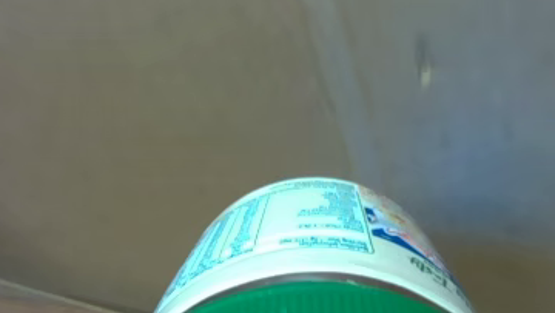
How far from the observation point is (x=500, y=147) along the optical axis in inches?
8.03

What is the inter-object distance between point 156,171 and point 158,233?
0.072 metres

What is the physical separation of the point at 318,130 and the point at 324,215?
15.8 centimetres

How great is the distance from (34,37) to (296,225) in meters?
0.265

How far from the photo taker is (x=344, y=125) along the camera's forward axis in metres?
0.235

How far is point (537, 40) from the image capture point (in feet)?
0.558

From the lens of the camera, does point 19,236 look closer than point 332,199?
No

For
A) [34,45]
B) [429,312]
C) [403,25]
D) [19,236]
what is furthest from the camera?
[19,236]

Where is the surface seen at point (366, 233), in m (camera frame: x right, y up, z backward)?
(0.015, -0.013, -0.083)

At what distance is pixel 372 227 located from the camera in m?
0.086

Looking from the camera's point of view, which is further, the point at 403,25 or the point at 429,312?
the point at 403,25

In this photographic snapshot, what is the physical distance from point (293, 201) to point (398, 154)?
14.7cm

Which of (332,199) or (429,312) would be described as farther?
(332,199)

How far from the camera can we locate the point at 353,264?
0.075 metres

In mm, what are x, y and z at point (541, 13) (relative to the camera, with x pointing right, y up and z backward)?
(91, 49, -164)

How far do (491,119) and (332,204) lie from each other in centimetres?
13.3

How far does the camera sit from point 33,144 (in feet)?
1.243

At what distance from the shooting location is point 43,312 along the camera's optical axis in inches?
20.40

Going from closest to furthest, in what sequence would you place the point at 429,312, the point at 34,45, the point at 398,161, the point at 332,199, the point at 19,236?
the point at 429,312
the point at 332,199
the point at 398,161
the point at 34,45
the point at 19,236

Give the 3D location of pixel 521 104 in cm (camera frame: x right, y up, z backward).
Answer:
(9.6, 2.1, -18.8)

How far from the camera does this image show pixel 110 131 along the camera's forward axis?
0.323m

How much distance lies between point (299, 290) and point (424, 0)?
0.144 m

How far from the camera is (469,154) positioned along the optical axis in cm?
21.3
